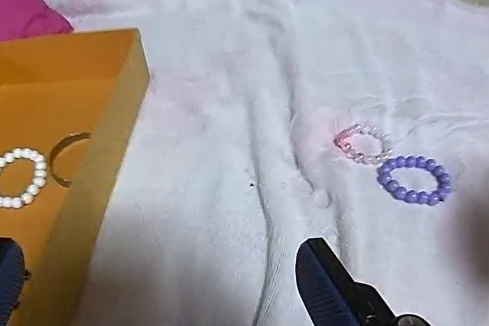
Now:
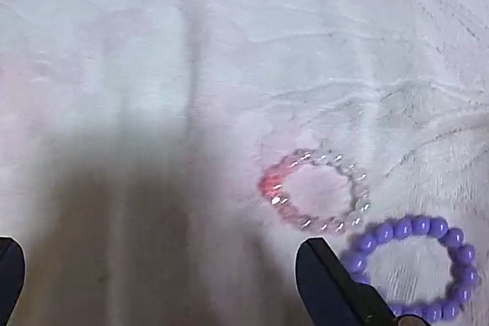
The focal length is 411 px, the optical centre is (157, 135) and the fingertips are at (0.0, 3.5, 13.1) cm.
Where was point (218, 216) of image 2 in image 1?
[313, 153]
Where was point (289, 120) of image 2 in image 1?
[346, 112]
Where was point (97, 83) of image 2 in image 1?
[227, 89]
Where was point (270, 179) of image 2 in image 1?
[339, 138]
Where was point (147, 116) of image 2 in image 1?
[266, 107]
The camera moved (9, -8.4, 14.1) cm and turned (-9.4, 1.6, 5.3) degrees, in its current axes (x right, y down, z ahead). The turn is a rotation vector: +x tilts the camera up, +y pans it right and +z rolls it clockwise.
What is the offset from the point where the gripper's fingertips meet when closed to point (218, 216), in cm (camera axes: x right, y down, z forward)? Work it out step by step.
In image 1: (313, 153)
Lens distortion: small
With the camera's turn undone = (313, 153) rotated by (9.4, -1.6, -5.3) degrees = (299, 72)
Shift in y = 72 - 216 = -144 px
Pixels from centre = 72 - 135 = -63 px
Depth = (focal length · move down - pixels from centre · move ahead) / shift = (411 · (-8.4) - (-63) · 14.1) / (-144) = (-3452.4 - (-888.3)) / (-144) = -2564.1 / (-144) = 17.8 cm
Right of the camera = (x - centre x) · depth / focal length = (218 - 157) · 17.8 / 411 = 2.6 cm
Down from the camera = (y - centre y) · depth / focal length = (216 - 135) · 17.8 / 411 = 3.5 cm
From the fingertips = (right, down, depth) - fingertips = (2.6, 3.5, 17.8) - (0.0, 3.5, 13.1) = (2.6, 0.0, 4.7) cm
Is that point where the fingertips would close? no
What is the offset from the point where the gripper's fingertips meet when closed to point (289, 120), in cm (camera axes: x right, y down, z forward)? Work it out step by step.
In image 1: (346, 112)
Lens distortion: noticeable, but triangulation still works here
With the camera's turn undone = (346, 112) rotated by (9.4, -1.6, -5.3) degrees = (331, 27)
Shift in y = 27 - 120 = -93 px
Pixels from centre = 27 - 135 = -108 px
Depth = (focal length · move down - pixels from centre · move ahead) / shift = (411 · (-8.4) - (-108) · 14.1) / (-93) = (-3452.4 - (-1522.8)) / (-93) = -1929.6 / (-93) = 20.7 cm
Right of the camera ≈ 7.0 cm
Down from the camera ≈ -0.8 cm
From the fingertips = (right, down, depth) - fingertips = (7.0, -0.8, 20.7) - (0.0, 3.5, 13.1) = (7.0, -4.3, 7.6) cm
Is that point where the fingertips would close? no
